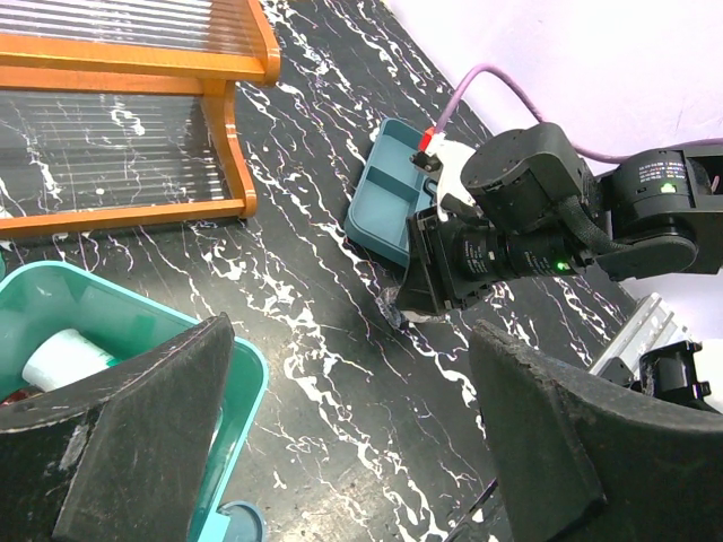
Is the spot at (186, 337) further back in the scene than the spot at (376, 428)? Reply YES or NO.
NO.
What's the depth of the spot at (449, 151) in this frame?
389 millimetres.
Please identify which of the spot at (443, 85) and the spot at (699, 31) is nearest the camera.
The spot at (699, 31).
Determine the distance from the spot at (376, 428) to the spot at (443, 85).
596 millimetres.
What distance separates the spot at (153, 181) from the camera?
444 millimetres.
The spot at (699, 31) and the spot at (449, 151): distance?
428 millimetres.
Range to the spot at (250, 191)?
437 millimetres.
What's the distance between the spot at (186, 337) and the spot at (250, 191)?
333 millimetres.
